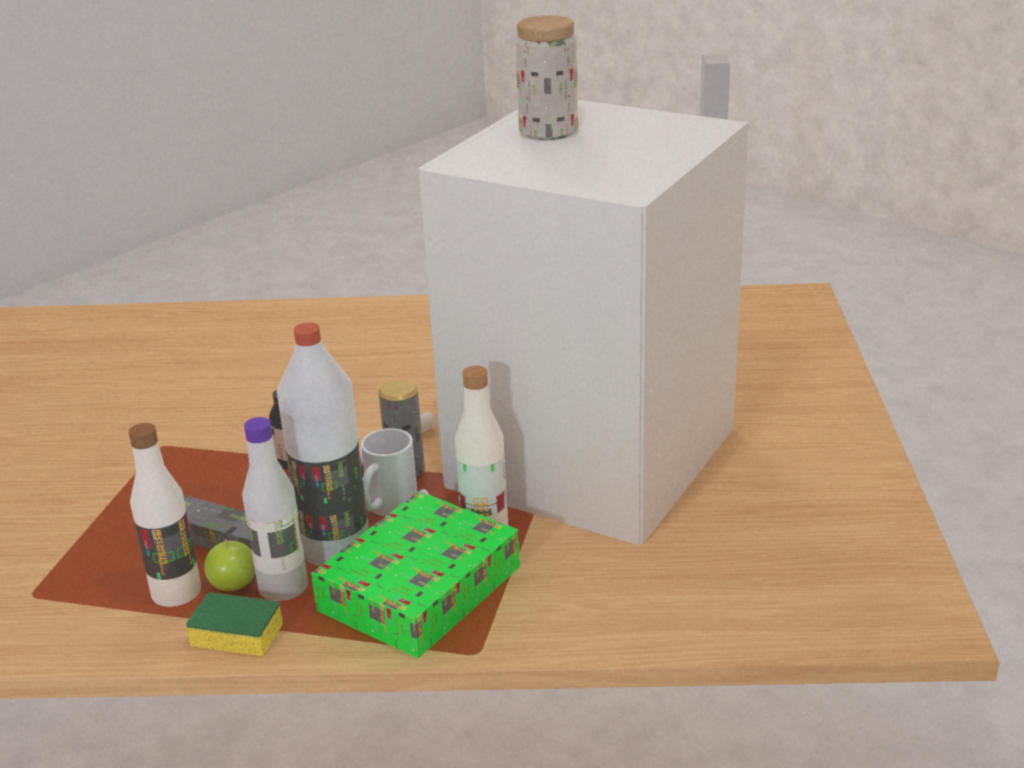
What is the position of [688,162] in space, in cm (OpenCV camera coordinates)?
(20.6, -25.9, 152.7)

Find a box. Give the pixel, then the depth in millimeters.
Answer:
(416, 572), 1515 millimeters

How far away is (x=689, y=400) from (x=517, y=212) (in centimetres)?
35.6

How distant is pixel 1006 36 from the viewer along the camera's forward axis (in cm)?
383.6

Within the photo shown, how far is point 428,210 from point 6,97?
9.212 feet

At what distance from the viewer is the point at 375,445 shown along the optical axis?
1.727m

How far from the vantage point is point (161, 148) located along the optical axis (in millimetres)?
4355

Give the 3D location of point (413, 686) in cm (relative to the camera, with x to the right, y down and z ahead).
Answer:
(-11.0, 33.8, 146.3)

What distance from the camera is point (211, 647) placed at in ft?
4.908

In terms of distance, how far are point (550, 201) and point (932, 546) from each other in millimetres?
640

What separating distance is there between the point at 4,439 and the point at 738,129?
1.142 m

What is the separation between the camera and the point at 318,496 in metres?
1.572

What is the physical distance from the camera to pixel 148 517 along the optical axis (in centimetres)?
150.6

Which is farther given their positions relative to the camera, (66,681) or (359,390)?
(359,390)

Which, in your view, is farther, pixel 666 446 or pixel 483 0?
pixel 483 0

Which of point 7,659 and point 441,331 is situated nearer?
point 7,659

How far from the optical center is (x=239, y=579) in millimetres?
1566

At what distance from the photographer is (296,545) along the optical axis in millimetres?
1551
